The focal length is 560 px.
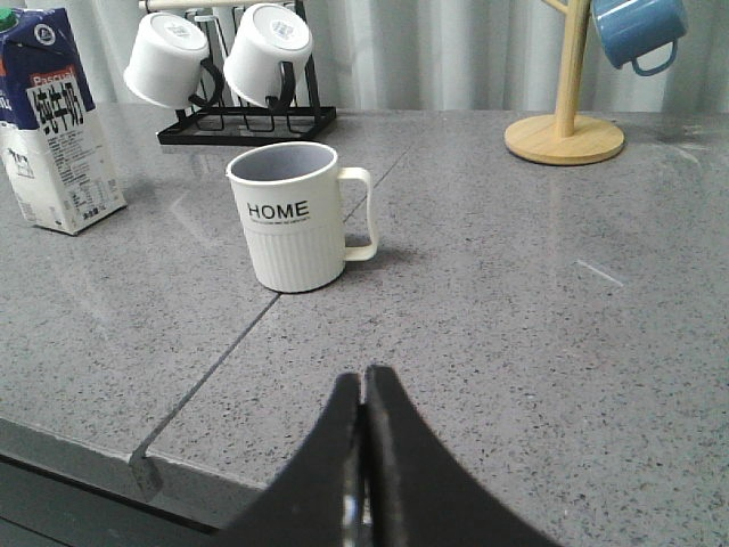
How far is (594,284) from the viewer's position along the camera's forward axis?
1.347ft

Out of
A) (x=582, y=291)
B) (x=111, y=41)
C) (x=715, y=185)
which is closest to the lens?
(x=582, y=291)

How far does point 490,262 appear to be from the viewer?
1.473 ft

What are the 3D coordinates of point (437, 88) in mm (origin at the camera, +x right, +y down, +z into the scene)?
(110, -247, 810)

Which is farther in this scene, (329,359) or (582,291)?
(582,291)

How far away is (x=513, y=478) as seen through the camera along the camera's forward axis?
281 mm

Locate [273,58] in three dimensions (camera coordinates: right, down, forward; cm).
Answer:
(-9.8, -22.7, 63.5)

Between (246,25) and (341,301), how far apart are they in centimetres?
37.1

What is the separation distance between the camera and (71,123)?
1.751 ft

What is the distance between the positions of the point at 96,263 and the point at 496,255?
0.353m

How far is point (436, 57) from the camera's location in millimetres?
787

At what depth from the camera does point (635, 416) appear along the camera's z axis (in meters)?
0.307

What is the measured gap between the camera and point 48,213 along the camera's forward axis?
559mm

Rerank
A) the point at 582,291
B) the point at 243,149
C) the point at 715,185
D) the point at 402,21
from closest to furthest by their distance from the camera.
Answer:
the point at 582,291 → the point at 715,185 → the point at 243,149 → the point at 402,21

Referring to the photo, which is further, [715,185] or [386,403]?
[715,185]

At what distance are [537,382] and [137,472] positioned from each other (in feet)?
0.772

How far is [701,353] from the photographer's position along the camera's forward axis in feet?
1.119

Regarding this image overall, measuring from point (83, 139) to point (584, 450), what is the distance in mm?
510

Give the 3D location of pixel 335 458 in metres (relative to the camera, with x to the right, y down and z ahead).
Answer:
(-0.004, 0.028, 0.080)

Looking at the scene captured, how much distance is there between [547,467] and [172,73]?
627mm

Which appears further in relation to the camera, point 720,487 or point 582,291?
point 582,291

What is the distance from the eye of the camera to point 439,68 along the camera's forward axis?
0.793 m

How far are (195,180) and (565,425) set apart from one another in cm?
49.9
